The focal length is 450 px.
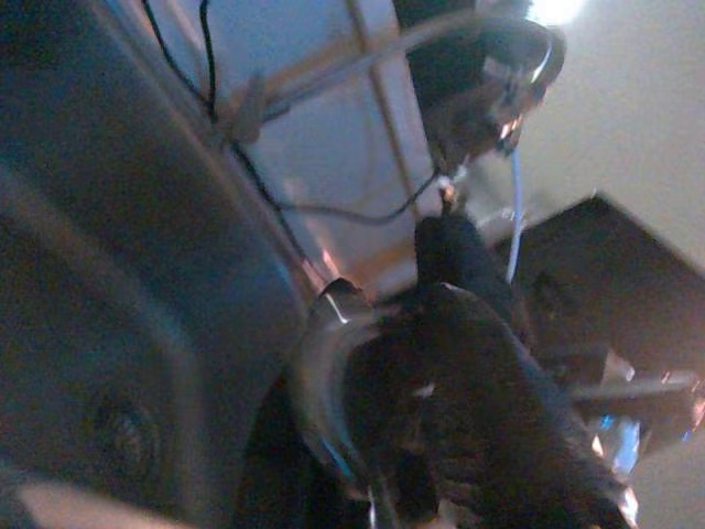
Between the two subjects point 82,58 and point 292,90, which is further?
point 292,90

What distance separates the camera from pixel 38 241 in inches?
15.35

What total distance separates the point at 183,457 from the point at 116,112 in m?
0.342

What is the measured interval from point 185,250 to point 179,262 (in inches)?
0.66

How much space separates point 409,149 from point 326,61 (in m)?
0.169

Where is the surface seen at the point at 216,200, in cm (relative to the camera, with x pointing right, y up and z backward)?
(-14.6, 6.8, -46.3)

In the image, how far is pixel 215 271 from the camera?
50.9 centimetres

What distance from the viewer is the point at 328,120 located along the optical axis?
0.543 meters

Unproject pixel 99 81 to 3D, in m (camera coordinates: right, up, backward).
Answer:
(-0.204, 0.146, -0.350)

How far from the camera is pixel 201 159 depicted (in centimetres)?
43.1

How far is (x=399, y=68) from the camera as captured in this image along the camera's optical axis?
503 mm

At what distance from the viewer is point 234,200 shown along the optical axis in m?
0.474

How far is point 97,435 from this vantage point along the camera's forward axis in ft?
1.296

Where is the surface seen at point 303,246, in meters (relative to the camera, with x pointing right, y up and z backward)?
(-0.079, 0.028, -0.671)

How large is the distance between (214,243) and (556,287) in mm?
414

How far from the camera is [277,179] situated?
582 mm

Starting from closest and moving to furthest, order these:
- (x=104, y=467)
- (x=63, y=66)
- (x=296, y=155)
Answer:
(x=63, y=66) < (x=104, y=467) < (x=296, y=155)

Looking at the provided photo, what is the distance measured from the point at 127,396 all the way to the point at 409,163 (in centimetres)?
44.0

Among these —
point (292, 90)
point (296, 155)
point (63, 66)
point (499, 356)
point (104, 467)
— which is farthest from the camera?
point (296, 155)

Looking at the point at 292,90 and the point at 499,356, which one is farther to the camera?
the point at 292,90

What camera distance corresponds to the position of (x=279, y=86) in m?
0.466

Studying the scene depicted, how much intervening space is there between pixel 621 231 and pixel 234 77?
1.651 feet
